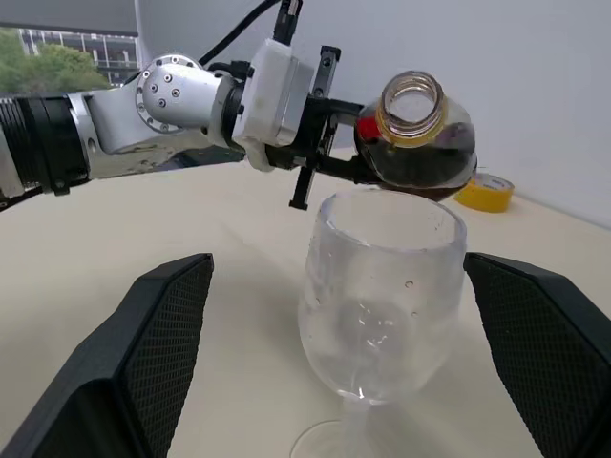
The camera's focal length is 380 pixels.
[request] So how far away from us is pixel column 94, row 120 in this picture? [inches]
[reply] Roughly 10.0 inches.
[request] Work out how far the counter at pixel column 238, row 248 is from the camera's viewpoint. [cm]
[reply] Roughly 43.1 centimeters.
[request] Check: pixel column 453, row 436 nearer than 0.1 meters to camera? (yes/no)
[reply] no
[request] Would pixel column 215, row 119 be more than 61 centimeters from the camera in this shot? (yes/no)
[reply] no
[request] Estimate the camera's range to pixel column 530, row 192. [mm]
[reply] Somewhere near 646 millimeters.
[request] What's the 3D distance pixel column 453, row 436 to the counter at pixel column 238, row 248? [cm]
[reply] ~27.6 centimeters
